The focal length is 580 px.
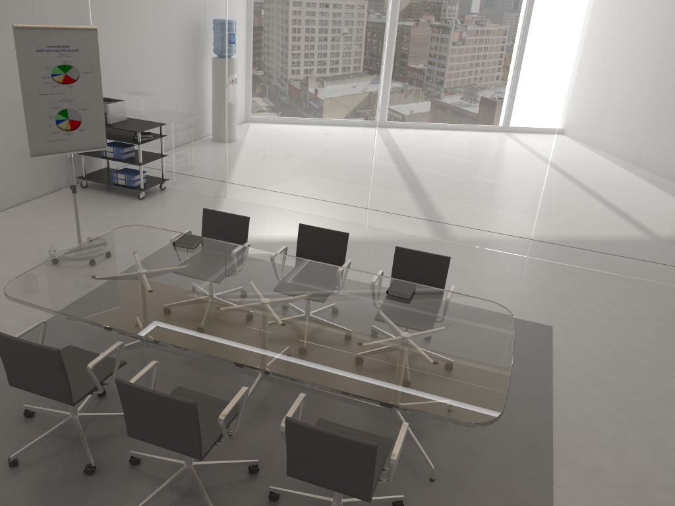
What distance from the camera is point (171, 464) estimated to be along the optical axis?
10.5 ft

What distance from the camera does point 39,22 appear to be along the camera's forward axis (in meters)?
6.49

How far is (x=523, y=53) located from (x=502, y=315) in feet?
10.6

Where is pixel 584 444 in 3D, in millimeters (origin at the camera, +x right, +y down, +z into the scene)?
(1586, 1230, 3755)

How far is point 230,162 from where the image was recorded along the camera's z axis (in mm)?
7289

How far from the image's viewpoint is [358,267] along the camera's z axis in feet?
19.4

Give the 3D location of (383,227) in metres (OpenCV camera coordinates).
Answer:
(0.54, -0.30, 6.95)

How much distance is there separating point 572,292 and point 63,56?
16.8ft

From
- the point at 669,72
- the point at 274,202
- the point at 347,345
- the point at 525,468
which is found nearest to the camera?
the point at 347,345

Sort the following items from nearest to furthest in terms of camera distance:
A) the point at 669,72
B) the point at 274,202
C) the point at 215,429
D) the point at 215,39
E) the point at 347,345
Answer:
the point at 215,429 < the point at 347,345 < the point at 669,72 < the point at 215,39 < the point at 274,202

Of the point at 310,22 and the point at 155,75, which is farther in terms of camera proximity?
the point at 155,75

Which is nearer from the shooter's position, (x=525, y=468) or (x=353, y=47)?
(x=525, y=468)

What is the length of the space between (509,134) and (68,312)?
460 centimetres

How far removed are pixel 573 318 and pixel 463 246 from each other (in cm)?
166

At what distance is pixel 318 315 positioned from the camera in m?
3.54

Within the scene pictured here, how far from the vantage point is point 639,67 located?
5.51 m

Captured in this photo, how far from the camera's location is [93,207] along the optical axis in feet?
22.4

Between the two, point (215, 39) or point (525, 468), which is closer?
point (525, 468)

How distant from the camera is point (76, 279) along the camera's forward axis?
12.2ft

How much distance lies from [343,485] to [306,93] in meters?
4.93

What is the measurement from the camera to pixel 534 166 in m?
6.14

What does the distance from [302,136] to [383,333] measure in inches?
155

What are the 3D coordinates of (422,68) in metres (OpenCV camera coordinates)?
(0.89, -1.94, 6.14)
